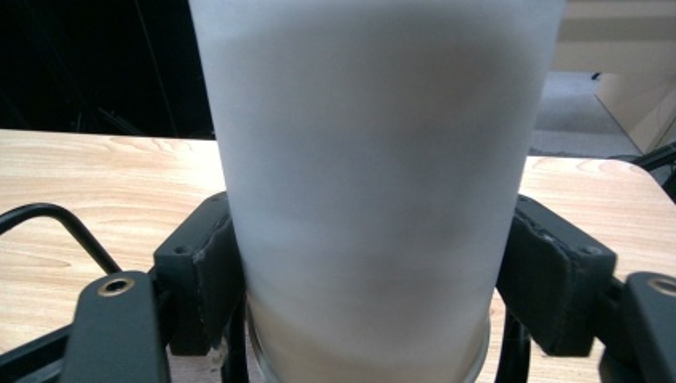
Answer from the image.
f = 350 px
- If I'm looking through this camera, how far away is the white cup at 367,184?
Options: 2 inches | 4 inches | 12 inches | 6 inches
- 2 inches
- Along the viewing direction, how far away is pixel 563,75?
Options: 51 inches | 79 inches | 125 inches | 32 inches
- 79 inches
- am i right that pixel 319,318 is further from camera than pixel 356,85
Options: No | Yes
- Yes
